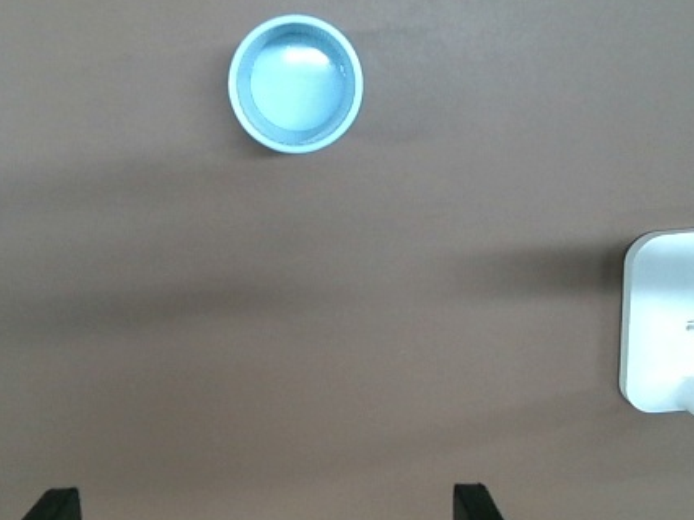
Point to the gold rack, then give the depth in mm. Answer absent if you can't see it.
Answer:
absent
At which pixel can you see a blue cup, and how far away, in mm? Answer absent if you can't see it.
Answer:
x=297, y=83, 506 mm
